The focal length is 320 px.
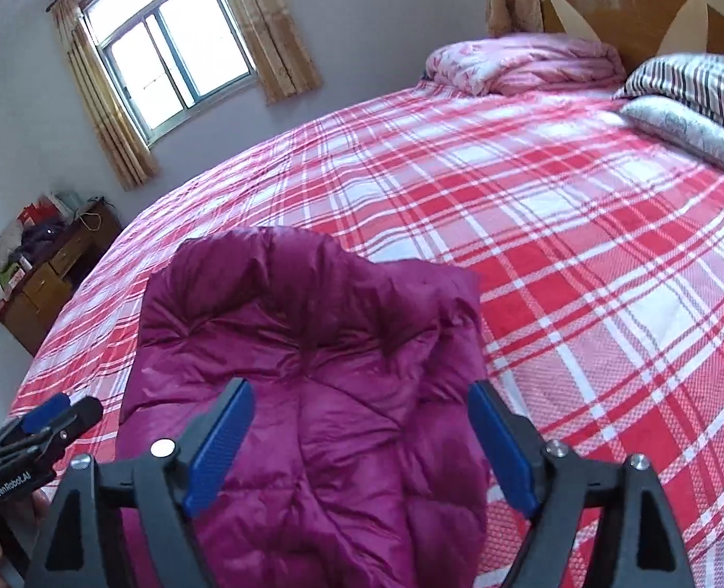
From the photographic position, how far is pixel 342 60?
5.225 ft

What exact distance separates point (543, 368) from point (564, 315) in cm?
4.7

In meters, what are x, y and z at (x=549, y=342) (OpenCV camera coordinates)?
(0.123, 0.032, 0.182)

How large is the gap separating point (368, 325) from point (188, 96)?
2.337m

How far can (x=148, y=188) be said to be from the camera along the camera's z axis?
1923 mm

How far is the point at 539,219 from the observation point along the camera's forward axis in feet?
0.892

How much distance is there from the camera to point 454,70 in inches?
28.33

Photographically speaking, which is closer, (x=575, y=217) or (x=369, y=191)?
(x=575, y=217)

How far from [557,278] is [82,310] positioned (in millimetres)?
968

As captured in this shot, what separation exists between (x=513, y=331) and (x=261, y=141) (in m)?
2.121

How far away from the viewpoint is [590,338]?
170 millimetres

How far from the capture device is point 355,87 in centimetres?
171.5

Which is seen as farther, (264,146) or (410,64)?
(410,64)

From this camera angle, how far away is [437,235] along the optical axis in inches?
12.08

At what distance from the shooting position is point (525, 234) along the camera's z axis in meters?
0.264

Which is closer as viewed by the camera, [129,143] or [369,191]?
[369,191]

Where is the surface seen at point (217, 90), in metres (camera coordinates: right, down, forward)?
(-0.950, -1.349, 1.653)
